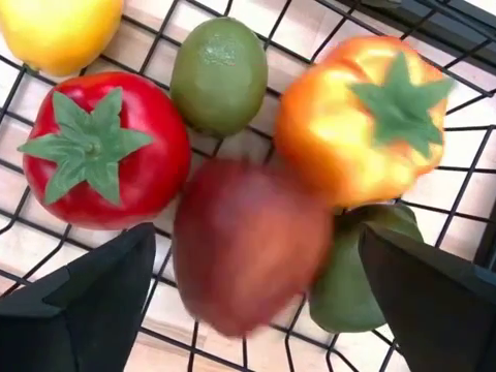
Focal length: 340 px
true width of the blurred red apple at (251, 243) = 6.8 centimeters
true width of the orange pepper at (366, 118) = 7.3 centimeters
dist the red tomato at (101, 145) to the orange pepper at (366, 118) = 10.8 centimeters
